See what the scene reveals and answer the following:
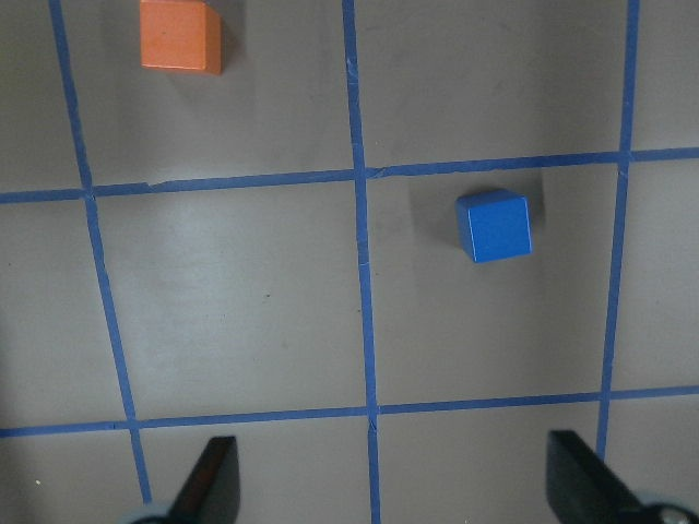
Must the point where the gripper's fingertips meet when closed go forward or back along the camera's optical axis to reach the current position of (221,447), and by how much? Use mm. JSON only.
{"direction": "back", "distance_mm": 23}

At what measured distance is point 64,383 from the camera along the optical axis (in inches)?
19.99

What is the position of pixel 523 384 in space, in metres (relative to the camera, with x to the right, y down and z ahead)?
(0.173, 0.124, 0.512)

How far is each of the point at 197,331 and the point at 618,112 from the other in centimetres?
43.5

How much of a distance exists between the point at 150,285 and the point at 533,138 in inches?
14.84

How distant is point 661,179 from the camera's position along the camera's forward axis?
1.507 feet

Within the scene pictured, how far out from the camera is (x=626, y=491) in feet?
0.368

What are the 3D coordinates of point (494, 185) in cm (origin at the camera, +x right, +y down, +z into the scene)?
(12.9, -7.0, 45.9)

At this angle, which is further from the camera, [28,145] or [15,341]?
[15,341]

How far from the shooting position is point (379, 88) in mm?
437

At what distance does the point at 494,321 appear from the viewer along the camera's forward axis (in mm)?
494

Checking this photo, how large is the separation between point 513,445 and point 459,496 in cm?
8.2

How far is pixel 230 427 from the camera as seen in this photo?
0.522 metres

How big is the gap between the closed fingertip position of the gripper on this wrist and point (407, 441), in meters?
0.393

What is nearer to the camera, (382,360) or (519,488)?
(382,360)

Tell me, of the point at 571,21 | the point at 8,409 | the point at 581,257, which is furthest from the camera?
the point at 8,409

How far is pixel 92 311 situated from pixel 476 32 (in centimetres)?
43.3

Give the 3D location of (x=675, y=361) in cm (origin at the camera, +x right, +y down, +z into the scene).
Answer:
(32.4, 10.0, 50.7)

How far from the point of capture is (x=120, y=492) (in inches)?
21.34

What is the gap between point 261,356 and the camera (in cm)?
50.2

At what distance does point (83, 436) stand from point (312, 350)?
10.12 inches

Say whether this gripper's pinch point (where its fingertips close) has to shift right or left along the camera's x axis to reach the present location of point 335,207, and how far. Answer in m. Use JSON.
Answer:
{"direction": "left", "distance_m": 0.026}

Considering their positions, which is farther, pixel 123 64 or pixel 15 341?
pixel 15 341

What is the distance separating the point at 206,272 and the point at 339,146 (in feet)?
0.559

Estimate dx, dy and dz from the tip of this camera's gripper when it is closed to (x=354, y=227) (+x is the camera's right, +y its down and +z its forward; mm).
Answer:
(-9, -89, 308)

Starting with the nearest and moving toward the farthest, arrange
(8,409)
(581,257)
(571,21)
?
(571,21)
(581,257)
(8,409)

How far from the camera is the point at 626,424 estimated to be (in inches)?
20.67
